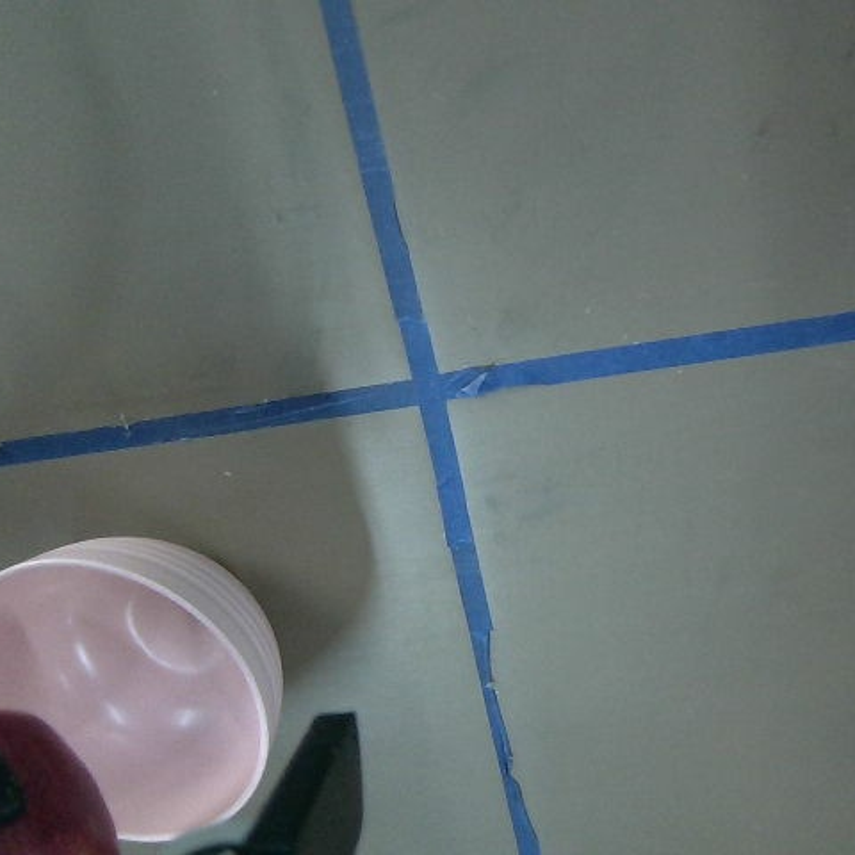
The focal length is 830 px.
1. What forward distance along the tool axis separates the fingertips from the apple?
Roughly 5.5 centimeters
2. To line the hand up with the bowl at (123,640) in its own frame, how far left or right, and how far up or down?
Left by 19.1 centimeters; down by 5.0 centimeters
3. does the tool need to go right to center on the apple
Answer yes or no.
No
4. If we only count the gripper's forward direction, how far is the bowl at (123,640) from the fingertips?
Roughly 18.0 centimeters
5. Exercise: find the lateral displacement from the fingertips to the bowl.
Left by 19.1 centimeters
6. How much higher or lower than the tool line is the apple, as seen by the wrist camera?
Down by 5.4 centimeters
